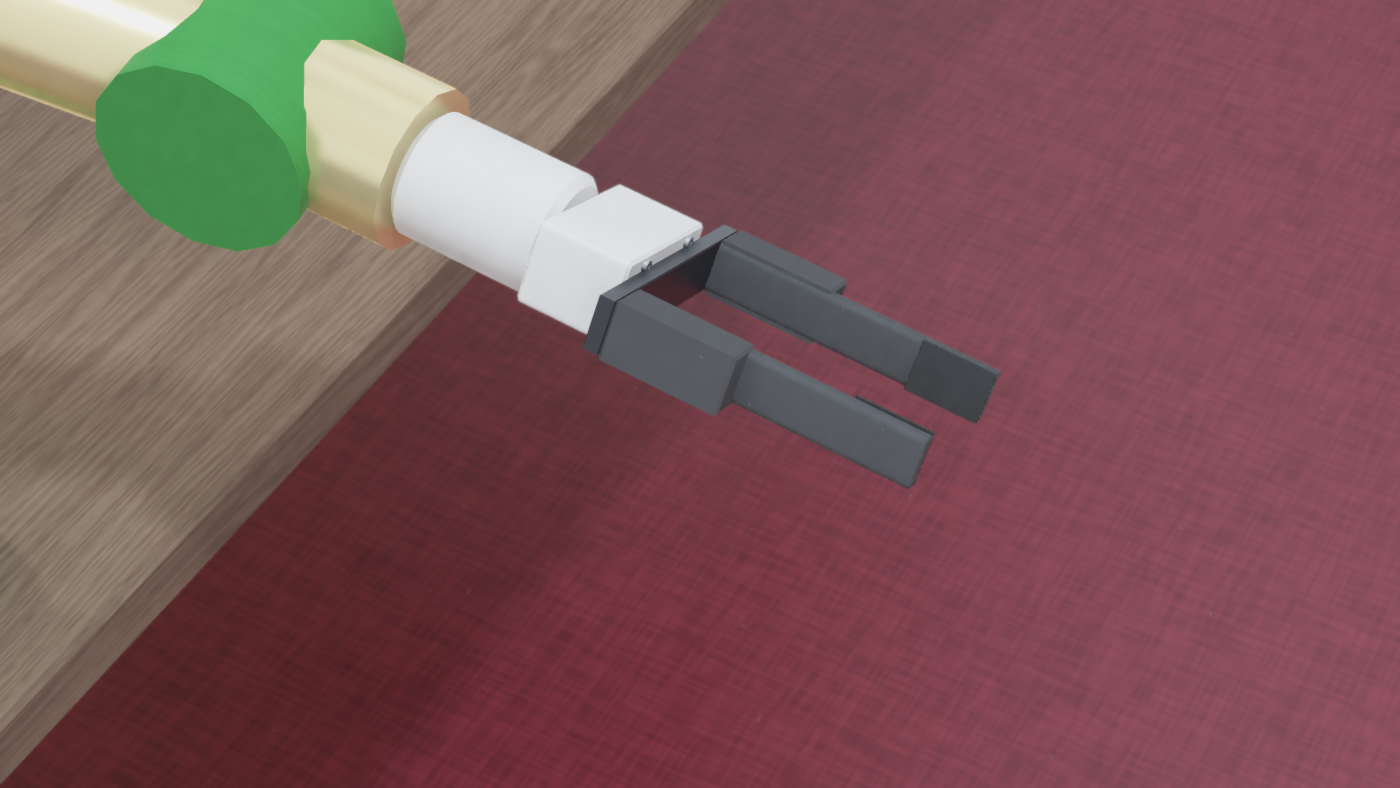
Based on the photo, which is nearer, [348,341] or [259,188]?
[259,188]

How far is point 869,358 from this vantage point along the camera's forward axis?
0.820 metres

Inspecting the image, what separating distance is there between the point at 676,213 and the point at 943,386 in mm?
108

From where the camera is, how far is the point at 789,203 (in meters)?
2.272

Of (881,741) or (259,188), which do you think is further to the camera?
(881,741)

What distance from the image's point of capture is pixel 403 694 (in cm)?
186.7

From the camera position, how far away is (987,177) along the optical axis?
229.6cm

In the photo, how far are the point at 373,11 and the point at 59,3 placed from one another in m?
0.106

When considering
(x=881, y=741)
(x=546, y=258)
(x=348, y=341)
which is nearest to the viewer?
(x=546, y=258)

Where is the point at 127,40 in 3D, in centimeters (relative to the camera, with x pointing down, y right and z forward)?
(-11.7, -19.0, 81.0)

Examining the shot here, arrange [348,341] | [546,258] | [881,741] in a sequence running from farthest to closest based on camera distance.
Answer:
[881,741], [348,341], [546,258]

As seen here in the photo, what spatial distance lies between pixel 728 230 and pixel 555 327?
132.1 cm

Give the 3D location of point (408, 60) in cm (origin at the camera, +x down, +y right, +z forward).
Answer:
(-18.0, -15.8, 131.9)

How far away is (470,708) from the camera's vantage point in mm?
1857

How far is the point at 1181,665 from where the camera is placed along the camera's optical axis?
188.0 centimetres

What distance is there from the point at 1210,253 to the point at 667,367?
1.541 metres

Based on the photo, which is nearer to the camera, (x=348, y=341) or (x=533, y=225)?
(x=533, y=225)

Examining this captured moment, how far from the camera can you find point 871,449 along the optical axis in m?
0.748

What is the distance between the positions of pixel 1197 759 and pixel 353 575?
0.674 metres

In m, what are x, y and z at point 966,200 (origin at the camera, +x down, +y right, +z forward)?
(-0.180, 0.248, 2.273)

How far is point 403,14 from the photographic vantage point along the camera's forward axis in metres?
1.349

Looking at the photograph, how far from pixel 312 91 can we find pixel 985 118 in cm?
160.9

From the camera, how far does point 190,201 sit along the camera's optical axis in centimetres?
83.4
